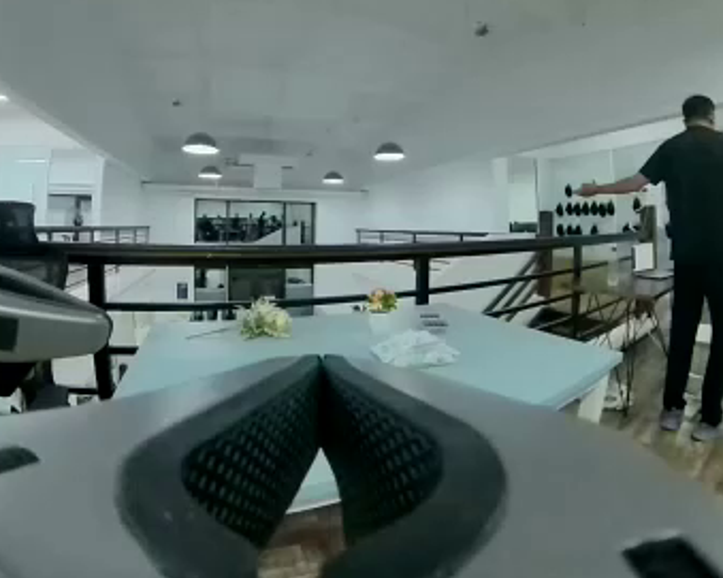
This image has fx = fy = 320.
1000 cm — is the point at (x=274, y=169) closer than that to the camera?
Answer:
yes
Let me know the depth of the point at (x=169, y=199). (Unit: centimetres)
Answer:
roughly 614.6 cm
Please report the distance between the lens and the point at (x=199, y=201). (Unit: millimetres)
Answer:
roughly 6442 mm
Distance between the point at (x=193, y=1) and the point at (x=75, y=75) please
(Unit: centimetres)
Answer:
roughly 174.5 cm
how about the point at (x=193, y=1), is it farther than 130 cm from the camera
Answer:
yes
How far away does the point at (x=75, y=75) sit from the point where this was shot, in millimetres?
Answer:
roughly 2310 mm
